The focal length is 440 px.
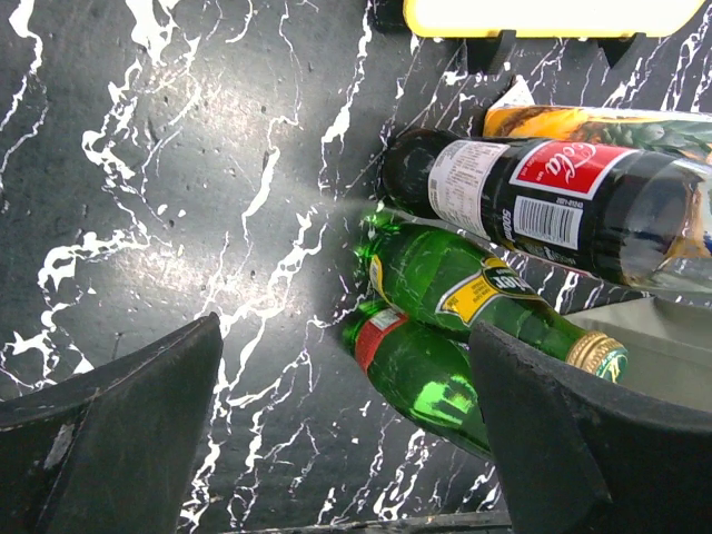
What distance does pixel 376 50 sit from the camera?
291mm

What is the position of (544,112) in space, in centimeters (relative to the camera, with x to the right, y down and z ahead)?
(14.0, -11.2, 30.9)

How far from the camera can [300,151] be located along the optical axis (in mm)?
291

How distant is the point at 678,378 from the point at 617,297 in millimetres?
191

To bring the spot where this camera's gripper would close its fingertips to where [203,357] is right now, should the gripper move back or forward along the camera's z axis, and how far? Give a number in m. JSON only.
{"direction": "back", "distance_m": 0.019}

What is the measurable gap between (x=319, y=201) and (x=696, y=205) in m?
0.212

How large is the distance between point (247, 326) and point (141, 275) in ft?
0.264

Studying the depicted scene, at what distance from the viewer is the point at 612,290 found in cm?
51.1

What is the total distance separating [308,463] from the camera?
384mm

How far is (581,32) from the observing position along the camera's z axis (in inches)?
12.96

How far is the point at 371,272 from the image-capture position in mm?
327

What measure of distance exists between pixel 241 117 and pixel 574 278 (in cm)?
38.7

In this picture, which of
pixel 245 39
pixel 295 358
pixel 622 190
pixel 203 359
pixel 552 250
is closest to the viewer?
pixel 203 359

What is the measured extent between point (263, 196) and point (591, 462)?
0.252 meters

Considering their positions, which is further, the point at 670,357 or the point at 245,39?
the point at 670,357

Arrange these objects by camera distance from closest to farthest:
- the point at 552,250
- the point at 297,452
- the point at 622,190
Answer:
the point at 622,190, the point at 552,250, the point at 297,452

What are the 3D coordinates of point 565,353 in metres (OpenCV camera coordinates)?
(0.103, 0.039, 0.205)

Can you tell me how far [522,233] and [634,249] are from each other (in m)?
0.051

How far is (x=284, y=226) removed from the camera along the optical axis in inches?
11.89

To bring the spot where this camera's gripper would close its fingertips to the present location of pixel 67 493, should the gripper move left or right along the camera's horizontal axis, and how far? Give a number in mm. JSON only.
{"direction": "left", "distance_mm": 44}

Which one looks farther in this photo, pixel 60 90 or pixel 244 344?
pixel 244 344

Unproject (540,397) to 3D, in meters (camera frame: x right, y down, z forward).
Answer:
(0.040, 0.026, 0.089)

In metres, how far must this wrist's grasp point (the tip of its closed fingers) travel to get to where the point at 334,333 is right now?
0.204

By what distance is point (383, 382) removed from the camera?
0.310 m

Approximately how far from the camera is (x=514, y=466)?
0.340ft

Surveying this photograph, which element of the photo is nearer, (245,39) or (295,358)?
(245,39)

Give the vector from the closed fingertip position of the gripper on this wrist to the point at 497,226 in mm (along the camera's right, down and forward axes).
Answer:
(80, -42, 77)
